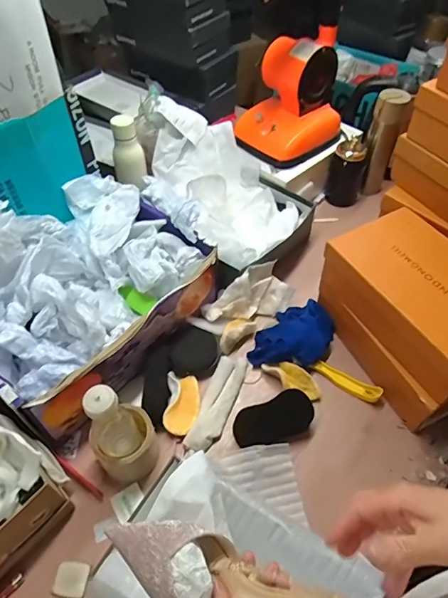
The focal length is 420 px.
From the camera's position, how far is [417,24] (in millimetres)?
1125

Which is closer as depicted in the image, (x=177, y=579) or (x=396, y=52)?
(x=177, y=579)

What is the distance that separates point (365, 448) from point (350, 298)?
0.776ft

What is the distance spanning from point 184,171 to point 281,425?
0.55m

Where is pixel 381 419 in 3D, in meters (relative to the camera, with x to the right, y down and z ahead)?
(0.253, 0.194, 0.682)

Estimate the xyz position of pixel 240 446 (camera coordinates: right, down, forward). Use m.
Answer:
(0.025, 0.229, 0.659)

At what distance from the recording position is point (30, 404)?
55.2 cm

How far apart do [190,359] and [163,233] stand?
0.743 feet

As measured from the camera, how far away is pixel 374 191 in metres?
1.06

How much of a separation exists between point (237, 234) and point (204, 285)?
112mm

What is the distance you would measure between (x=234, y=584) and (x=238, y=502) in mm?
165

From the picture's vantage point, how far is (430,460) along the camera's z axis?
641 millimetres

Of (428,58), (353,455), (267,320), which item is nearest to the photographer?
(353,455)

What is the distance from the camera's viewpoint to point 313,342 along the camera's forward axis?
2.376ft

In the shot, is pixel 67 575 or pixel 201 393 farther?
pixel 201 393

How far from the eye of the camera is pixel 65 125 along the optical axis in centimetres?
69.8

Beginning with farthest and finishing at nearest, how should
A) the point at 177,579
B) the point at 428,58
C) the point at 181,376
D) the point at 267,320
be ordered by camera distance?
the point at 428,58 > the point at 267,320 > the point at 181,376 > the point at 177,579

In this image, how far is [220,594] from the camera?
365 millimetres

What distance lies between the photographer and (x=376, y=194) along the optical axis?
3.339 ft

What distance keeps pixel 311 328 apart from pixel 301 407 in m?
0.14

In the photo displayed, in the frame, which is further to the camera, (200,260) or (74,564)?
(200,260)

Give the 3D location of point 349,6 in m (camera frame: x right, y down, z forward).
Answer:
(0.341, -0.793, 1.154)

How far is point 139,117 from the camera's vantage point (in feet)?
2.95
